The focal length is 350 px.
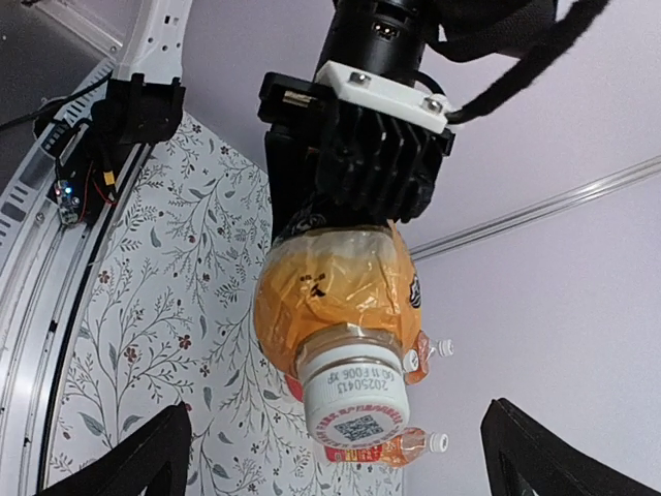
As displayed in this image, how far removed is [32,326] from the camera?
0.257 m

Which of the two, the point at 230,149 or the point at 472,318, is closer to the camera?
the point at 230,149

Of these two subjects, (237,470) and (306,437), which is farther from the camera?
(306,437)

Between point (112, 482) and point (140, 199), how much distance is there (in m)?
0.430

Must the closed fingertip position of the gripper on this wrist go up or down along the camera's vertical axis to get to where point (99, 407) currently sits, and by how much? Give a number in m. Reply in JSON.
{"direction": "down", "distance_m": 0.117}

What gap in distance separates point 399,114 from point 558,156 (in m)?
0.733

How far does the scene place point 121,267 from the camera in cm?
36.5

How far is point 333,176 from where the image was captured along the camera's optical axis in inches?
3.65

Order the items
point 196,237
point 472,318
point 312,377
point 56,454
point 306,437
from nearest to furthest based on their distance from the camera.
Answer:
1. point 312,377
2. point 56,454
3. point 196,237
4. point 306,437
5. point 472,318

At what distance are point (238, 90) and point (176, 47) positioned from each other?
0.271 meters

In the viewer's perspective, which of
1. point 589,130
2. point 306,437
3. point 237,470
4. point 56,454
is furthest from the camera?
point 589,130

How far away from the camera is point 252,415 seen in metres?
0.445

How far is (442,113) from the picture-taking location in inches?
4.06

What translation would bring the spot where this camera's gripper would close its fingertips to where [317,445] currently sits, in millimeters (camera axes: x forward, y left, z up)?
(427, 26, -278)

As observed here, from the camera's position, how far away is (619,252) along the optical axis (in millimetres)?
615

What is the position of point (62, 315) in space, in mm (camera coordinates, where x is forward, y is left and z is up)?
(288, 282, -73)

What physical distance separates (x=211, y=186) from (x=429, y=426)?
2.265ft

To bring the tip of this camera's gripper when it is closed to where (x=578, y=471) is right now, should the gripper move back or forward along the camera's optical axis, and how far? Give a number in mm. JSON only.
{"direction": "back", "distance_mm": 44}

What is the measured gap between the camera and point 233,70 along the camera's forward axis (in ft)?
1.700

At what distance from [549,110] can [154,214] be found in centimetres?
69.1

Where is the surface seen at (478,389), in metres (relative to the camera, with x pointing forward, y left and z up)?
(0.699, -0.329, -0.320)

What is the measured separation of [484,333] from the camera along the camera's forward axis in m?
0.752

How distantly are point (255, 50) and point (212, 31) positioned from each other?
0.253ft

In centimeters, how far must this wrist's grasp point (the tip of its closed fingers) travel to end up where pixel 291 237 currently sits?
6.3

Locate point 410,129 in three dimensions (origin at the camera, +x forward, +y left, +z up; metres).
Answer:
(0.091, -0.021, 0.032)

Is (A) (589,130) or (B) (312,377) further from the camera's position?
(A) (589,130)

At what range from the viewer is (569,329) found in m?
0.627
